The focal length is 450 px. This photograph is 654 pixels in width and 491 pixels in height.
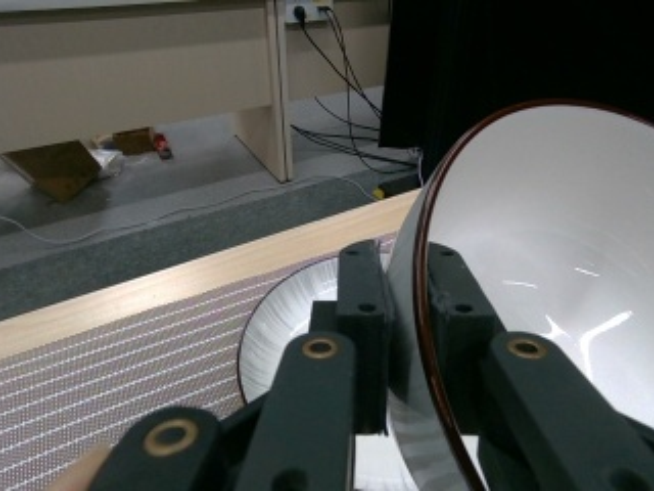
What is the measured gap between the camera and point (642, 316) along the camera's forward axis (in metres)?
0.164

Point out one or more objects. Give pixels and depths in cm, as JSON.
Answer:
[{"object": "striped placemat", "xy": [80, 389], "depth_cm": 29.3}, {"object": "white bowl", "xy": [622, 266], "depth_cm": 16.7}, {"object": "black curtain", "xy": [579, 52], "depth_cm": 107.0}]

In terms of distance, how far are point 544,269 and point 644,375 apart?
5.3 centimetres

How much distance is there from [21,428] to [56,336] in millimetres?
98

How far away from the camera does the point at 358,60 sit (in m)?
1.664

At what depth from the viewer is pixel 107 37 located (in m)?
1.284

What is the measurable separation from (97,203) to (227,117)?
882mm

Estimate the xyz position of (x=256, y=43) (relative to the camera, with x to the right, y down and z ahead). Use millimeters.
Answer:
(-230, -665, 1482)

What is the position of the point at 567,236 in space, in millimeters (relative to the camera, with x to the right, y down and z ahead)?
(96, -4, 170)

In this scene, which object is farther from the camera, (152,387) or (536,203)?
(152,387)

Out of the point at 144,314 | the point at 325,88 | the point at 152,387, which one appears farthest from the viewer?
the point at 325,88

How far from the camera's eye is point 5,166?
6.322ft

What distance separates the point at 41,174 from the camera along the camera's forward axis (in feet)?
5.479

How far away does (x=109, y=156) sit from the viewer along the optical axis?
1.900m

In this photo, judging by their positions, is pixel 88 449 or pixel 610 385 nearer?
pixel 610 385

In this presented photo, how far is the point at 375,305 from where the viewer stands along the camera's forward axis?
0.081 meters

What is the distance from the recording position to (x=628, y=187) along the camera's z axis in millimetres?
160

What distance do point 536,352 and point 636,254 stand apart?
0.133m
